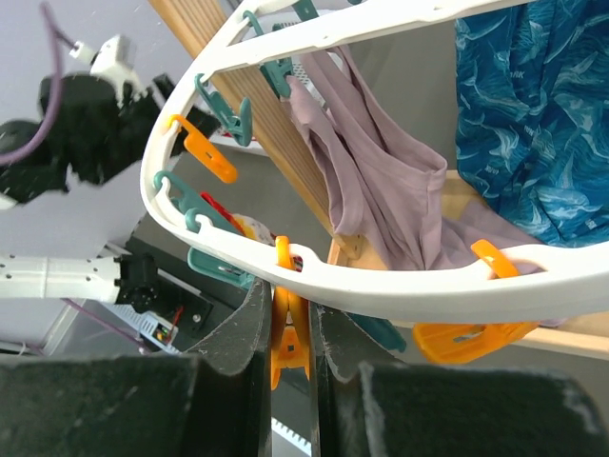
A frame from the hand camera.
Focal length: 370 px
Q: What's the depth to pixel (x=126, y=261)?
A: ~25.2 in.
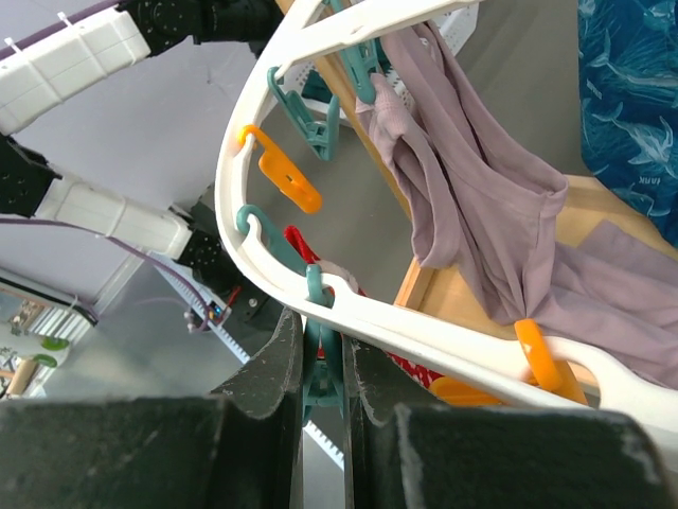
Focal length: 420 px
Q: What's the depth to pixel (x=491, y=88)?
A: ~26.6 in.
